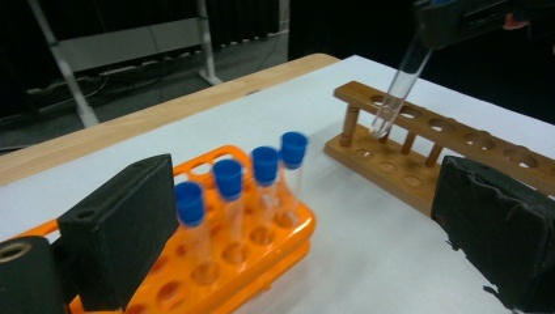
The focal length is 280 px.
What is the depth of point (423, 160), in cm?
31.7
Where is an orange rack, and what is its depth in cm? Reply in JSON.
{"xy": [170, 293], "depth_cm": 17.1}
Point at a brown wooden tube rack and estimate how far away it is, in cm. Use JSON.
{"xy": [401, 170], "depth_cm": 30.4}
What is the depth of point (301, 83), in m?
0.494
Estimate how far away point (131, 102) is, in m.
1.630
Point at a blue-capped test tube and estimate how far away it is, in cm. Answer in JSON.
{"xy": [191, 212], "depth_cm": 13.0}
